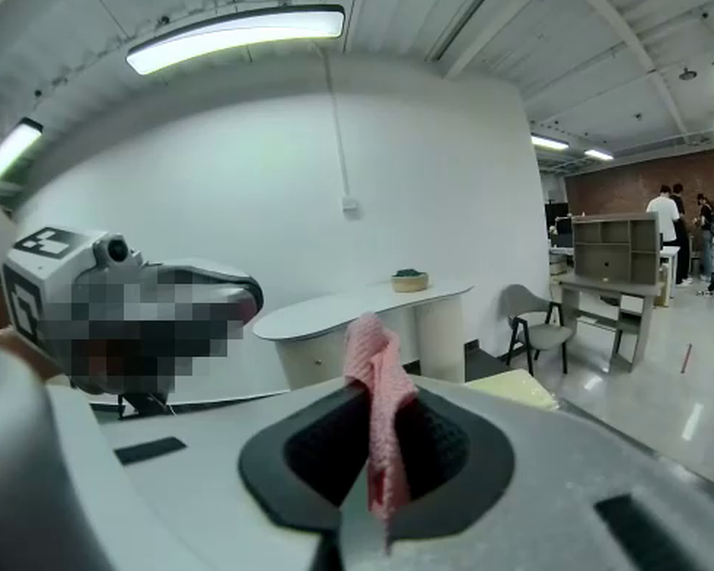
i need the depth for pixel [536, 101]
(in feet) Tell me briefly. It's roughly 5.4 ft from the lens.
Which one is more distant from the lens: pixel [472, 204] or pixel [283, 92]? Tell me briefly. I think pixel [472, 204].
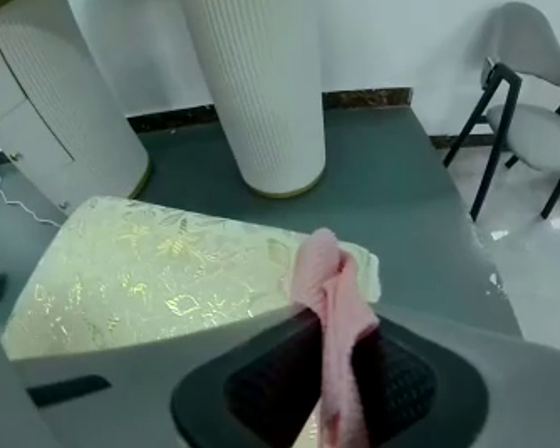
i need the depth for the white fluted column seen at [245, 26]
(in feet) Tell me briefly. It's roughly 1.2 ft from the lens.
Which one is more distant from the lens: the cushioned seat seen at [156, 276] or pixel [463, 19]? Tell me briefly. I think pixel [463, 19].
